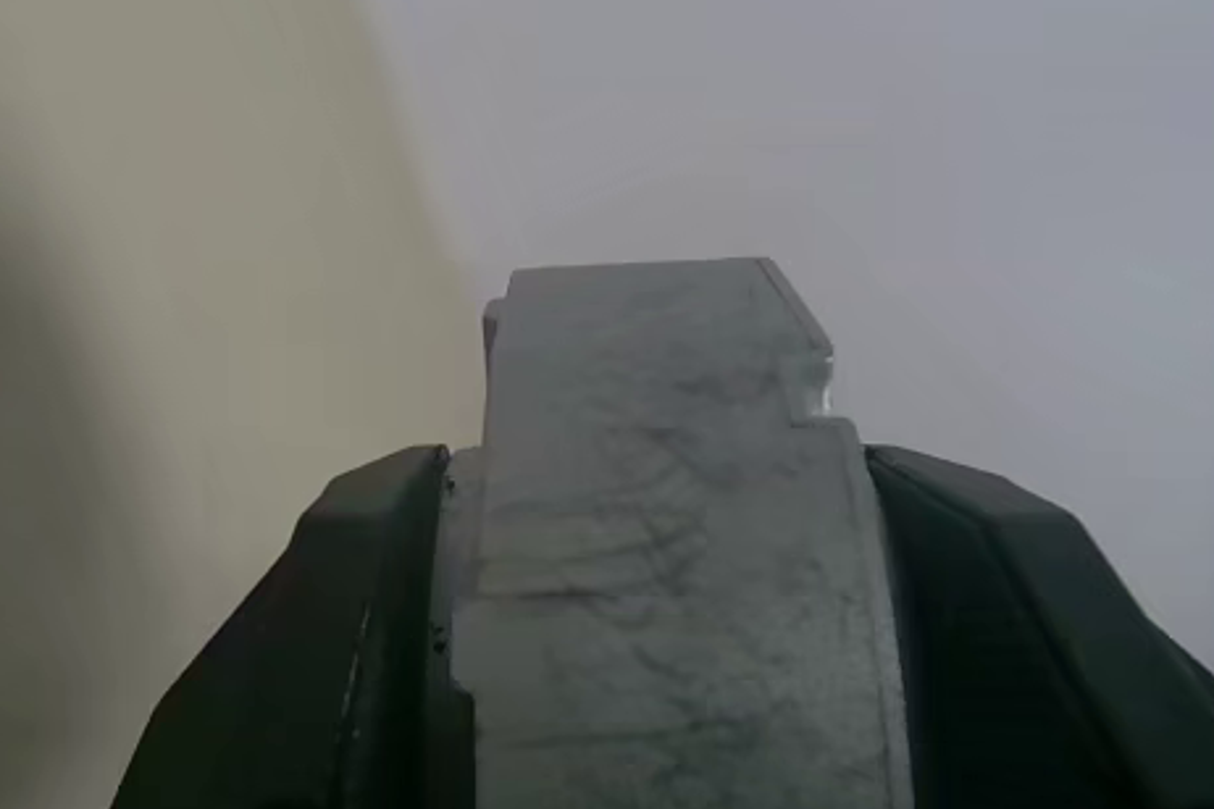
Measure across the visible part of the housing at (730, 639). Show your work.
True span: about 2.9 cm
Opposite edges: (454, 661), (894, 626)
Span in the image = sqrt((894 - 454)^2 + (661 - 626)^2) = 441 px
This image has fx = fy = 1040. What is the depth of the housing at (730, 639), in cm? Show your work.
Depth = focal length * true span / span in the image = 1040 * 2.9 / 441 = 6.8 cm
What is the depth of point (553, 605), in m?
0.069
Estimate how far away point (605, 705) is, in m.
0.065
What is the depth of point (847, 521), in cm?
7.3
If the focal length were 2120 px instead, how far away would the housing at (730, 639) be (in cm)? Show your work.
Depth = focal length * true span / span in the image = 2120 * 2.9 / 441 = 13.9 cm
